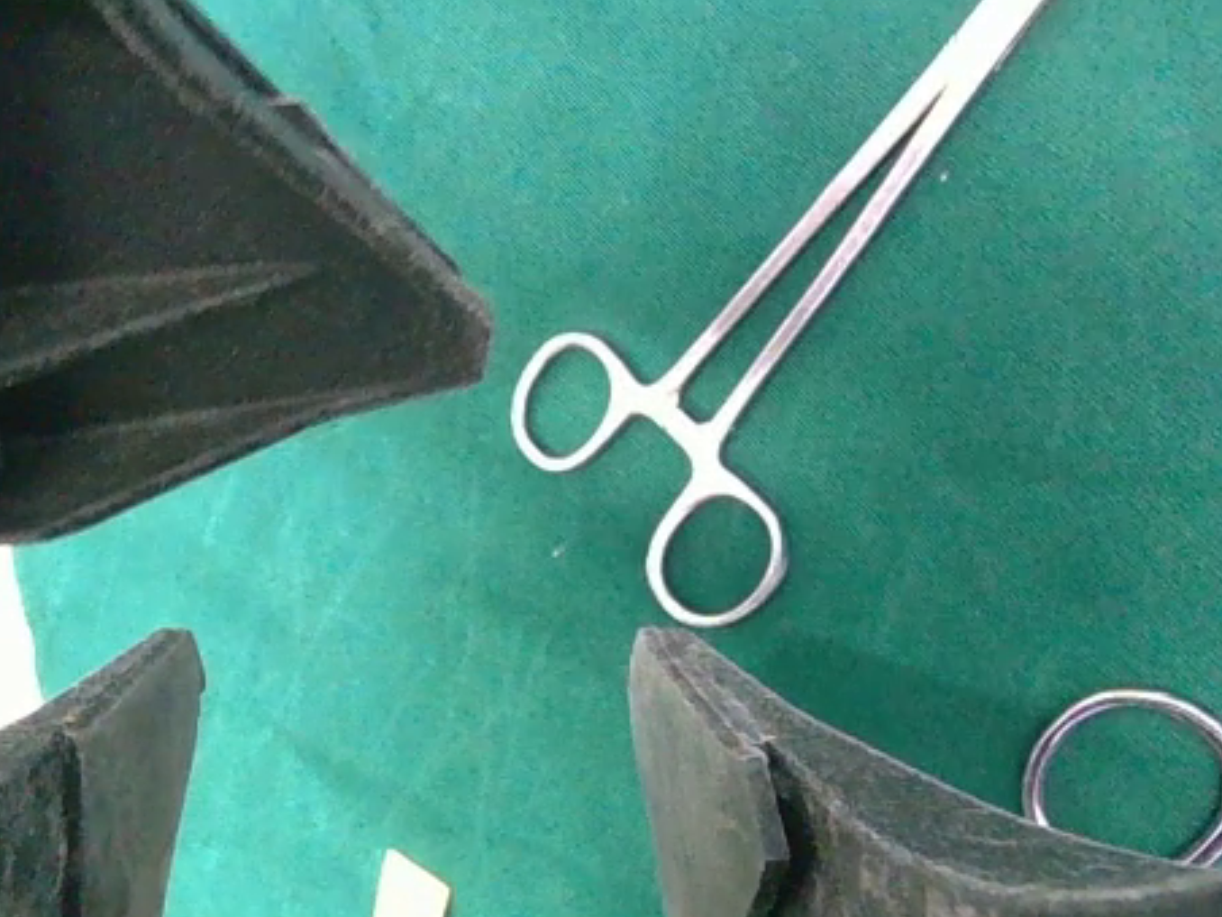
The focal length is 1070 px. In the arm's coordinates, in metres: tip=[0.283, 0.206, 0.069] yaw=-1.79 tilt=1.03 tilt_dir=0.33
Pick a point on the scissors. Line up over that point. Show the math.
Scissors: at (982, 41)
Spot straight below the gripper: (612, 607)
Gap right in the picture ≈ 0.060 m
Gap up in the picture ≈ 0.083 m
Picture right, in the arm's axes = (cos(yaw), sin(yaw)) = (cos(-1.79), sin(-1.79)) = (-0.217, -0.976)
Picture up, in the arm's axes = (-sin(yaw), cos(yaw)) = (0.976, -0.217)
Move = gap right × picture right + gap up × picture up = 0.060 × (-0.217, -0.976) + 0.083 × (0.976, -0.217) = (0.068, -0.077) m
Goal = tip + move = (0.283, 0.206) + (0.068, -0.077) = (0.351, 0.129) m
Length of the move = √(0.068² + (-0.077)²) = 0.103 m
Already lined up (within 0.02 m)? 0.103 ≥ 0.02, so no
